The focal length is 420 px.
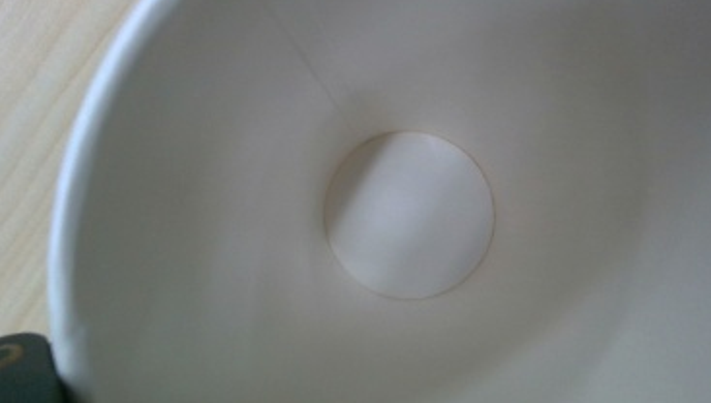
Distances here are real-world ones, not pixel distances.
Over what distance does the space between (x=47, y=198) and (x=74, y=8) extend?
2.79 inches

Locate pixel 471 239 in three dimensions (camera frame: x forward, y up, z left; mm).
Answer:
(126, -11, -35)

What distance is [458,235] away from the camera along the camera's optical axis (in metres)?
0.126

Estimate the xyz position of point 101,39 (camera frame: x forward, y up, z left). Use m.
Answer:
(0.155, 0.059, 0.092)

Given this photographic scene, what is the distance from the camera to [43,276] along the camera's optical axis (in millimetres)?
163

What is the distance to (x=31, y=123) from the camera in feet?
0.520

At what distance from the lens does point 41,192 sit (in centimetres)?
16.1

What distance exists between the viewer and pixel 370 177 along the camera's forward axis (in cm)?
12.8

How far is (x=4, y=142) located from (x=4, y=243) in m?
0.039

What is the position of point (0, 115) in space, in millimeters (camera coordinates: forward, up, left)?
(159, 32, 132)

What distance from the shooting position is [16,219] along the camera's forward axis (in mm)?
162

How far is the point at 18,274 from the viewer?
0.539 feet

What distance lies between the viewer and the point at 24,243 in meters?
0.163

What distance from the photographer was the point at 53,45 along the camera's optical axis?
0.156 m
